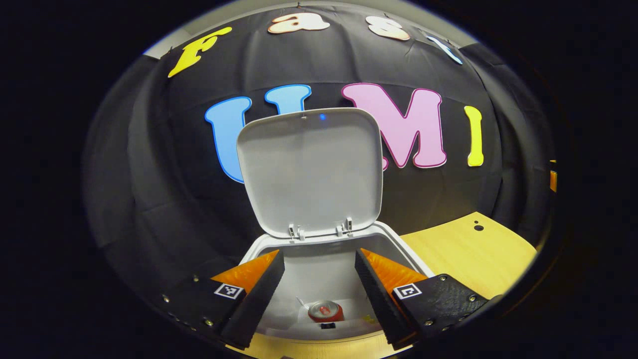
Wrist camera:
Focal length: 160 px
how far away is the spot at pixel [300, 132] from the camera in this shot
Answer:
roughly 19.4 centimetres
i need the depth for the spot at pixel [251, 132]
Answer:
roughly 18.5 centimetres
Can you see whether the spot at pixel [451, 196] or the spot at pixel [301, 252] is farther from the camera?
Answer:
the spot at pixel [451, 196]
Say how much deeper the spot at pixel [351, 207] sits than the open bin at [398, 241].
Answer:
roughly 5.0 centimetres
